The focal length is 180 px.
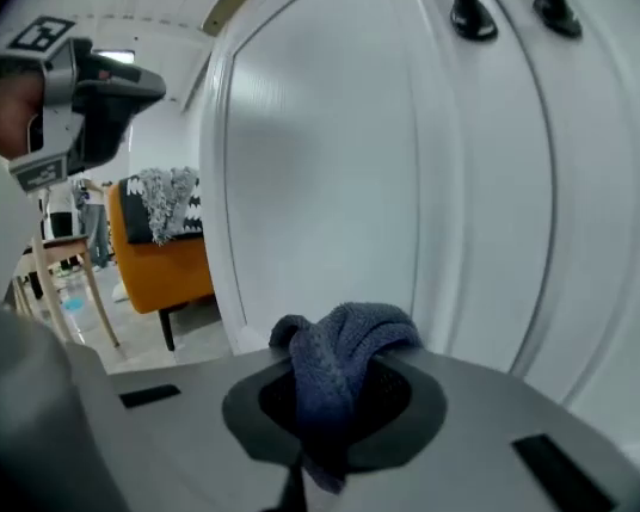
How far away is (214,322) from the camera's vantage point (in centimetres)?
71.2

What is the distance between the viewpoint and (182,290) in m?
0.532

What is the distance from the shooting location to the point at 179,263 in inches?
20.11

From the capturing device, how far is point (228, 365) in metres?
0.065

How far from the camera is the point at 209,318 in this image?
0.748 meters

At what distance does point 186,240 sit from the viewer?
19.97 inches

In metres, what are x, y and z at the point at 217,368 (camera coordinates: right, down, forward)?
(-0.041, 0.044, 0.062)

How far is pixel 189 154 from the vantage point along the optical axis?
2494 millimetres

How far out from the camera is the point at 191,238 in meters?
0.513

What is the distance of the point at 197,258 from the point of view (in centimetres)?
55.5
